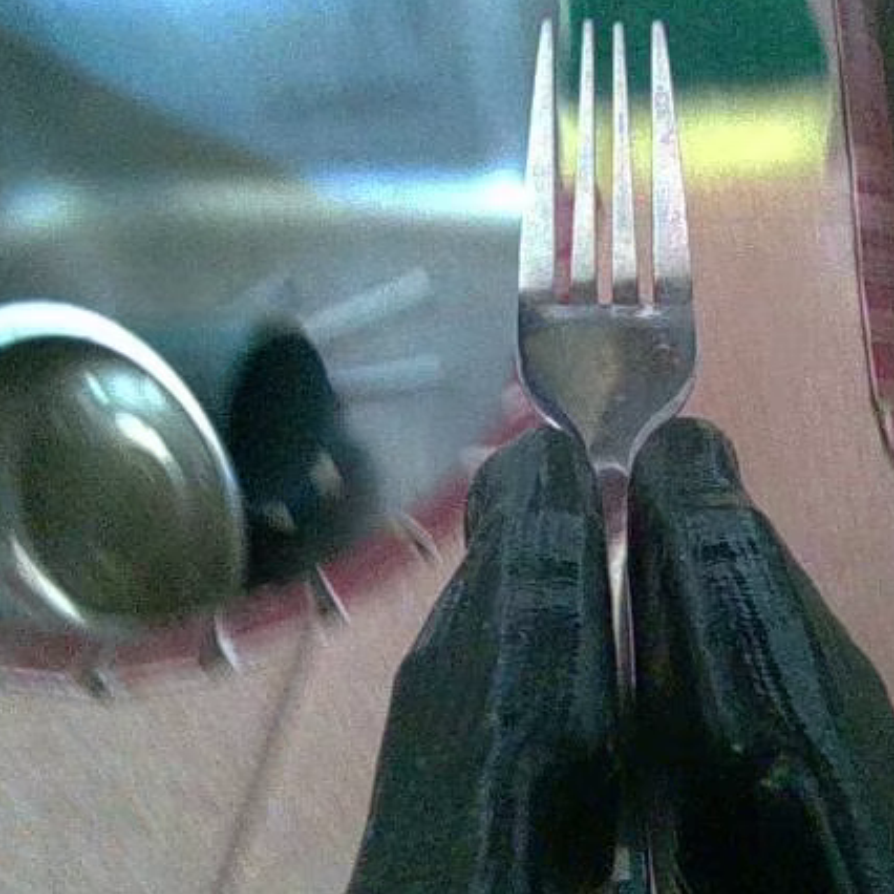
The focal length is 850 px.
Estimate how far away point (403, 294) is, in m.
0.429
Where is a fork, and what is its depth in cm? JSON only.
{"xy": [603, 322], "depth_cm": 11.6}
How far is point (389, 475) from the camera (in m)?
0.364
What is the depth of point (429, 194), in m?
0.440
